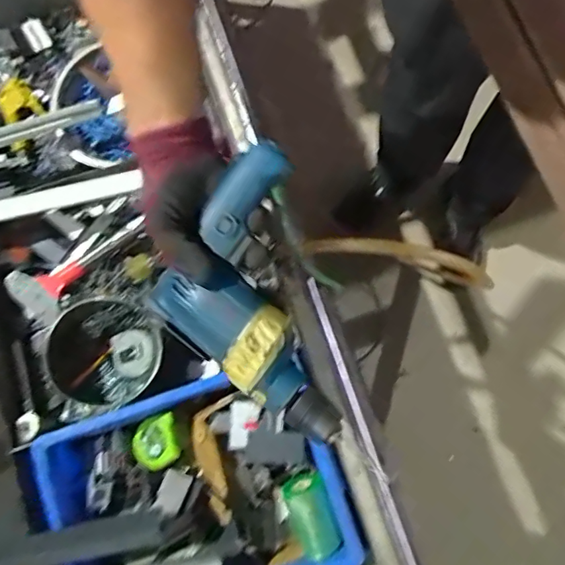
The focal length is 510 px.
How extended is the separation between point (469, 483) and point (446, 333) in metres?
0.35

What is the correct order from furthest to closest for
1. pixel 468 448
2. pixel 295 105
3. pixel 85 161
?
pixel 295 105
pixel 468 448
pixel 85 161

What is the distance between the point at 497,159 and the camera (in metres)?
1.15

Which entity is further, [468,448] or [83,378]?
[468,448]

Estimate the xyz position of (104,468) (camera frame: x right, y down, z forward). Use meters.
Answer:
(-0.232, 0.242, 0.664)

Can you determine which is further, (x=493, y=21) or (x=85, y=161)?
(x=85, y=161)

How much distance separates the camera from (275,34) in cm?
142.4

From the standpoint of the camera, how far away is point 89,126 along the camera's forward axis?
0.79 m

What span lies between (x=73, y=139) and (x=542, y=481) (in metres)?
1.22

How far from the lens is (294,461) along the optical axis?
65.3 centimetres

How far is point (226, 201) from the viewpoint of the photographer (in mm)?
439

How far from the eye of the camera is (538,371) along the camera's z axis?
122.8 cm

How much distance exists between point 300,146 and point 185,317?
44.59 inches

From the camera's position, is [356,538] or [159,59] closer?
[159,59]

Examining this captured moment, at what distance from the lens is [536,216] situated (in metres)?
1.13

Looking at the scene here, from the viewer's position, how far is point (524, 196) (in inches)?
44.55

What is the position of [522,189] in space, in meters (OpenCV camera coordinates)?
(0.534, -0.207, 1.132)

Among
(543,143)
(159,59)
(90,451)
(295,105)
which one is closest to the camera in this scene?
(159,59)

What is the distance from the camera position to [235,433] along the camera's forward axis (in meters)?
0.64

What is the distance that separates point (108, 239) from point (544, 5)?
61.2cm

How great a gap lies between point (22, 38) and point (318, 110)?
0.84 meters

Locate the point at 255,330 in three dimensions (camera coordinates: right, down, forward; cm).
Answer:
(-2.1, 3.8, 40.8)

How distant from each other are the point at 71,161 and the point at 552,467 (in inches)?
47.37
